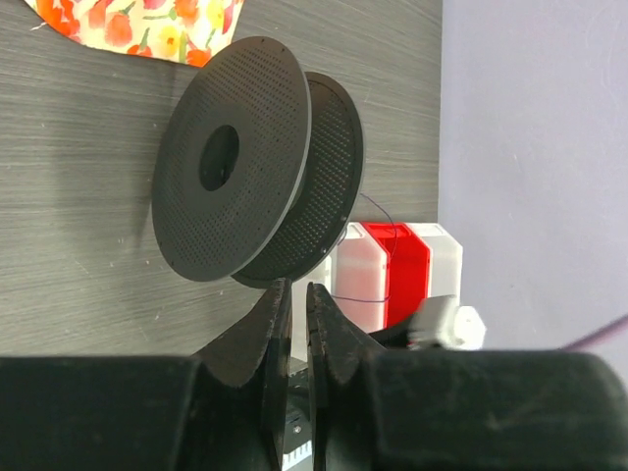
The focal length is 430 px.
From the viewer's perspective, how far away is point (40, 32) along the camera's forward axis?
32.7 cm

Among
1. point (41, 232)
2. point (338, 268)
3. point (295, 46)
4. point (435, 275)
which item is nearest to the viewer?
point (41, 232)

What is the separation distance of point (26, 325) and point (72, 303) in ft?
0.119

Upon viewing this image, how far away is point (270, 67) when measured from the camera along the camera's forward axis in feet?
1.018

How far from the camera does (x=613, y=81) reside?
2.192ft

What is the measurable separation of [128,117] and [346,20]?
0.362m

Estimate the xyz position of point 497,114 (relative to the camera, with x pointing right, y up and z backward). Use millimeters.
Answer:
(336, 221, -781)

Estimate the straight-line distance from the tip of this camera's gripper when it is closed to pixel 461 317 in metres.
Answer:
0.190

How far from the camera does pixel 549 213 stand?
74.0 cm

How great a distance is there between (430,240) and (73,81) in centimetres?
57.3

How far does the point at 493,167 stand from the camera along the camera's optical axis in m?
0.796

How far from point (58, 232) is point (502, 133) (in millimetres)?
729

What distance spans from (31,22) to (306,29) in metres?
0.318

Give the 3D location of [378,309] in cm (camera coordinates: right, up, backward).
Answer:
(8.5, -9.8, -56.5)

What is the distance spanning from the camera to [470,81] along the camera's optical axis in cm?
80.9

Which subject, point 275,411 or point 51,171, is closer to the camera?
point 275,411

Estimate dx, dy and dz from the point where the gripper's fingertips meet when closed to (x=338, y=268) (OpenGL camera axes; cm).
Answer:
(4.0, -2.8, -46.0)

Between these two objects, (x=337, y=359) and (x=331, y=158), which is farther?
(x=331, y=158)

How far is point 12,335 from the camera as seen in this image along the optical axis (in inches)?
12.78

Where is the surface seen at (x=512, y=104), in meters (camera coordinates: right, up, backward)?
(0.355, 0.234, -0.764)

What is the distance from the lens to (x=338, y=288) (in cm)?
61.1

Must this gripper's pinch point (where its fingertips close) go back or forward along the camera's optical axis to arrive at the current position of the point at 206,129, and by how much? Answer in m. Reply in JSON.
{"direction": "forward", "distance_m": 0.207}

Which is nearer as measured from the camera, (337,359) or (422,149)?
(337,359)

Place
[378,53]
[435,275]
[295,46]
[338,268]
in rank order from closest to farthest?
1. [295,46]
2. [338,268]
3. [378,53]
4. [435,275]

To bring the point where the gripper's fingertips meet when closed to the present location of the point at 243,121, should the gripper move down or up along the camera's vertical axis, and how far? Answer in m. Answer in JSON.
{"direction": "up", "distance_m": 0.105}

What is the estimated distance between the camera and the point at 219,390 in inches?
1.63

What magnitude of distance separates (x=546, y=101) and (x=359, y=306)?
490 millimetres
